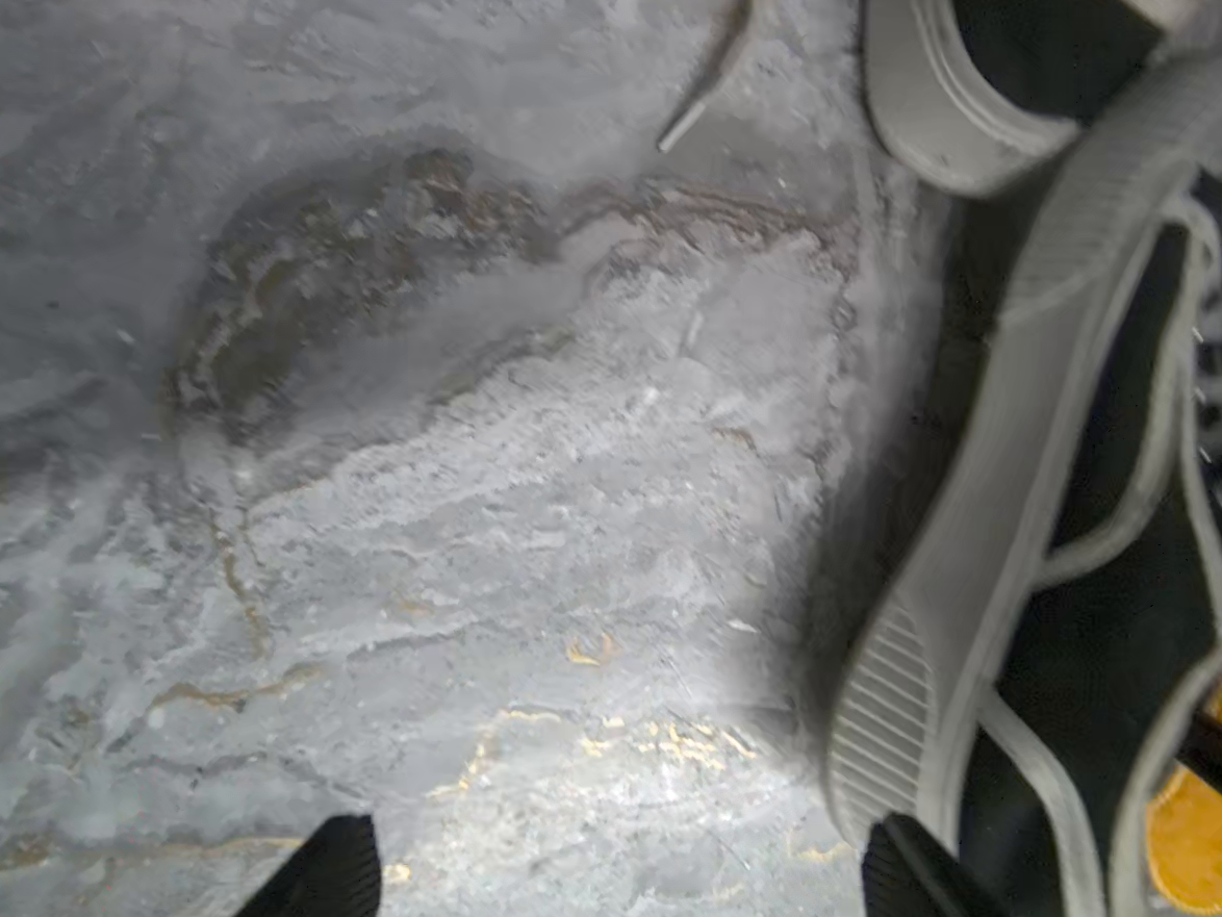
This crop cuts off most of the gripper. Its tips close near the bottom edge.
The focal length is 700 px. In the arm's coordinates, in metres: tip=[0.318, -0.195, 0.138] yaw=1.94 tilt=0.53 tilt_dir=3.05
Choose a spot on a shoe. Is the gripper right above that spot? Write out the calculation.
Shoe: at (1012, 23)
Spot straight below the gripper: (525, 641)
Error right in the image ≈ 0.135 m
Error up in the image ≈ 0.170 m
Image right, in the arm's axes = (cos(yaw), sin(yaw)) = (cos(1.94), sin(1.94)) = (-0.361, 0.933)
Image up, in the arm's axes = (-sin(yaw), cos(yaw)) = (-0.933, -0.361)
Move = error right × image right + error up × image up = 0.135 × (-0.361, 0.933) + 0.170 × (-0.933, -0.361) = (-0.207, 0.065) m
Goal = tip + move = (0.318, -0.195) + (-0.207, 0.065) = (0.111, -0.130) m
Distance to move = √((-0.207)² + 0.065²) = 0.217 m
Lined up (within 0.02 m)? 0.217 ≥ 0.02, so no
